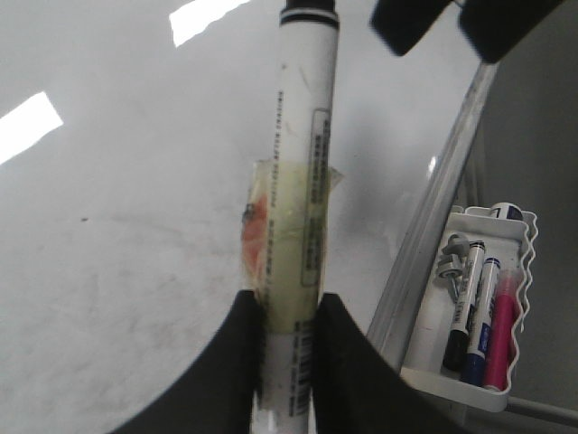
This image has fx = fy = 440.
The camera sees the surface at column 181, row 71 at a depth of 9.7 inches.
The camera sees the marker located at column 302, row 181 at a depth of 3.7 inches.
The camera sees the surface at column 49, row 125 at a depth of 7.5 inches.
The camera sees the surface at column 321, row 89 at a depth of 3.7 inches.
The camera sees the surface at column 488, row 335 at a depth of 15.2 inches.
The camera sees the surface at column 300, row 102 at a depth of 3.7 inches.
